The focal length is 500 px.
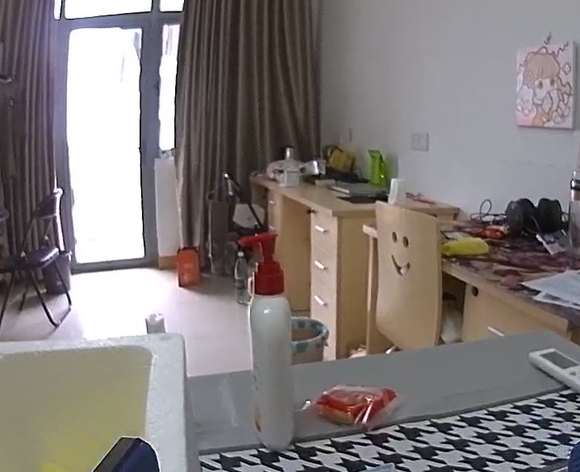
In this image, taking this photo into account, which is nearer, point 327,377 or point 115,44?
point 327,377

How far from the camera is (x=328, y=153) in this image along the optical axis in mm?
3237

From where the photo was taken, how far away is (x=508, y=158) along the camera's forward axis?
1725mm

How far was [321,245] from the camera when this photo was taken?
214.0cm

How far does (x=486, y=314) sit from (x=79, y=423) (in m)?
0.930

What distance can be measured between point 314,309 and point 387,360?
5.616 feet

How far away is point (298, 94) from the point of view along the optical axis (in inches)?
151.34

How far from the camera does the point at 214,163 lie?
12.327 feet

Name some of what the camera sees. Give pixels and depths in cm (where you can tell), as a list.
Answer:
- red packet (355,405): 47.0 cm
- white pump bottle (272,371): 41.7 cm
- white foam box (165,460)

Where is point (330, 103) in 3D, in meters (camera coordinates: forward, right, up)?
(3.658, 0.283, 0.997)

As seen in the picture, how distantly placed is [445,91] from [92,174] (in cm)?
279.5

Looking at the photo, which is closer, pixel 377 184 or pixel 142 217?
pixel 377 184

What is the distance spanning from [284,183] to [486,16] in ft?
5.018

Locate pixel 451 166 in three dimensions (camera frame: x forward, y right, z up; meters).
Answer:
(2.110, 0.704, 0.320)

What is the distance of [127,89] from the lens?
370.6 centimetres

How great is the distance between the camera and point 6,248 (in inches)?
129.52

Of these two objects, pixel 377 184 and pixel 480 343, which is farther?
pixel 377 184

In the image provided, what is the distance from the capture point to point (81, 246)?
381.5 centimetres
